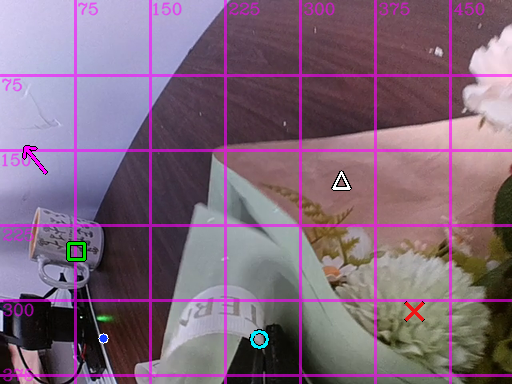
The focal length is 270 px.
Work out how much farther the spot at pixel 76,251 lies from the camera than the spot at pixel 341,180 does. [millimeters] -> From the viewpoint, the spot at pixel 76,251 is farther than the spot at pixel 341,180 by approximately 171 millimeters.
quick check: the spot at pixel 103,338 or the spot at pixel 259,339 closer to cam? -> Of the spot at pixel 259,339 and the spot at pixel 103,338, the one nearer the lens is the spot at pixel 259,339.
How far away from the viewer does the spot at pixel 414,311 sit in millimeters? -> Seen from the camera, the spot at pixel 414,311 lies at a depth of 70 millimeters.
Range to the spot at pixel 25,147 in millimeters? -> The camera is separated from the spot at pixel 25,147 by 358 millimeters.
